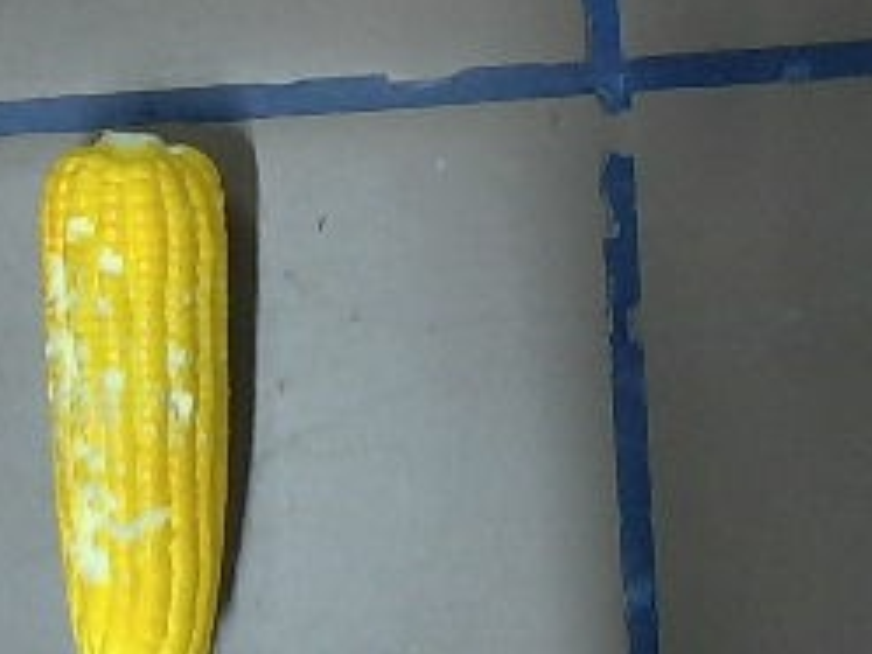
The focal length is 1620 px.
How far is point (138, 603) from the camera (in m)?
0.443
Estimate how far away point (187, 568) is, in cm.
44.7
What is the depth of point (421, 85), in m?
0.456
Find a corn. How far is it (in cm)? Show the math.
Location: (134, 201)
Opposite edges: (54, 452), (225, 452)
Size in pixels = 225 - 54 = 171 px
True size: about 4.5 cm
Distance = focal length * true size / size in pixels = 1620 * 4.5 / 171 = 42.6 cm
